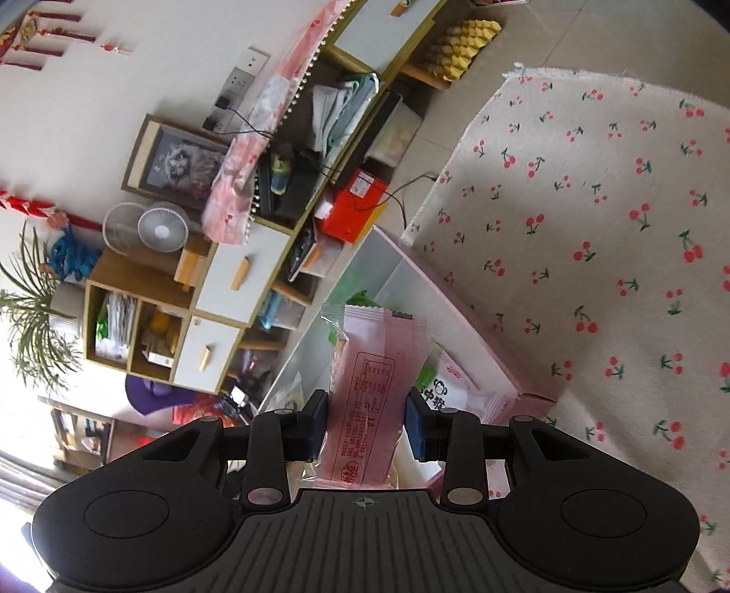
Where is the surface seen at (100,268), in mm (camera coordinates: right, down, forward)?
(-896, -156, 884)

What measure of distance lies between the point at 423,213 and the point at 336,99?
73.0cm

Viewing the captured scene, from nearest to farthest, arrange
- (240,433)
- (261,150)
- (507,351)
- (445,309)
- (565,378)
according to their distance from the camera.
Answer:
(240,433)
(565,378)
(507,351)
(445,309)
(261,150)

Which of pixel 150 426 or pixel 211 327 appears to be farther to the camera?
pixel 150 426

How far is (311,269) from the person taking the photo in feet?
3.654

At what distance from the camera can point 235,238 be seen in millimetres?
920

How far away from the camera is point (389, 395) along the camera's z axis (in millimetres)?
122

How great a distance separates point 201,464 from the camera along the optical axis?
0.065 m

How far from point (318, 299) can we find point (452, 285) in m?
0.942

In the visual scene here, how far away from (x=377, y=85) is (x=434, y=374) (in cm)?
83.0

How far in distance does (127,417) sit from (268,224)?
4.911ft

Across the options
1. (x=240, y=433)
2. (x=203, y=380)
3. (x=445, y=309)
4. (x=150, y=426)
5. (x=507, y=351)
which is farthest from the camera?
(x=150, y=426)

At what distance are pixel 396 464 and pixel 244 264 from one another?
0.881 metres

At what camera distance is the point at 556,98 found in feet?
0.611

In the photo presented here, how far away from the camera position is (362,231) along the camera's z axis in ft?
3.366

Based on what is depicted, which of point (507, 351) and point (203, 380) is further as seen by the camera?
point (203, 380)

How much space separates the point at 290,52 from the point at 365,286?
0.831 meters

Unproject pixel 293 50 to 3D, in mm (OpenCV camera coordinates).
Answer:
(-199, -719, 708)

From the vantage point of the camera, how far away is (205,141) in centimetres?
93.2

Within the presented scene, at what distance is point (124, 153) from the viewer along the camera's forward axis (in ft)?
2.830

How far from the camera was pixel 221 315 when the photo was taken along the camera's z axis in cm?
107.3

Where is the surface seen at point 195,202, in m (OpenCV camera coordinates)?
(-0.603, -0.395, 1.045)

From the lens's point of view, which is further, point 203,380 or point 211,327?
point 203,380
